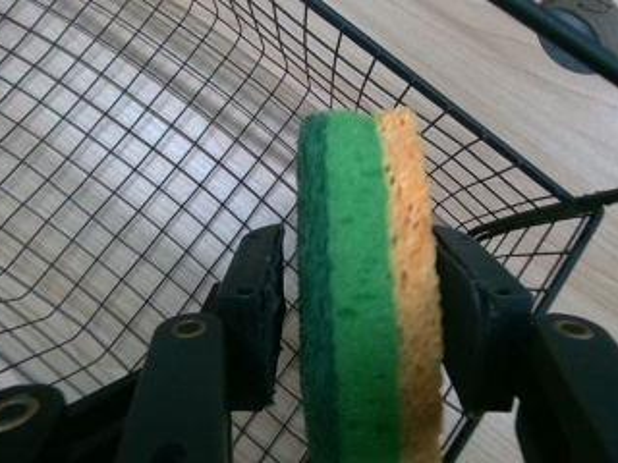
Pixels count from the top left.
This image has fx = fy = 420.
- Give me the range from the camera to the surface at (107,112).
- 7.2 in
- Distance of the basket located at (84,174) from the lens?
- 7.1 in
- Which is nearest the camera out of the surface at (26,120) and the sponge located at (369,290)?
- The sponge located at (369,290)
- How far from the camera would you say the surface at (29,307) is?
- 6.7 in
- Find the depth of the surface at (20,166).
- 7.0 in
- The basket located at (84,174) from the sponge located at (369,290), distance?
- 6.2 in
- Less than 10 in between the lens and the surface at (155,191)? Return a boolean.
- True
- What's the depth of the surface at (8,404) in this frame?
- 2.2 in
